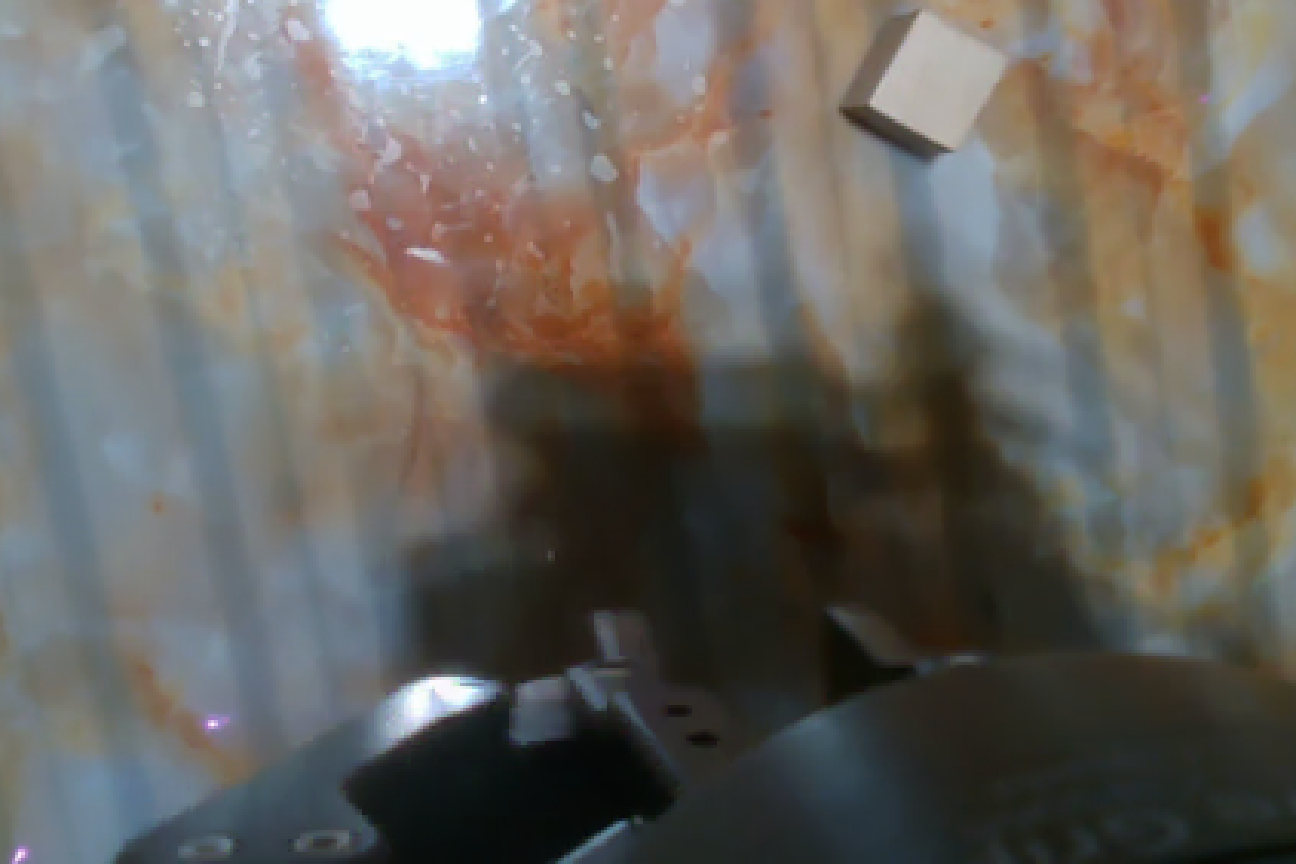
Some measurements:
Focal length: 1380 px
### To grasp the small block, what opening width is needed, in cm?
about 4 cm

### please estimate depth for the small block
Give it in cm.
about 39 cm

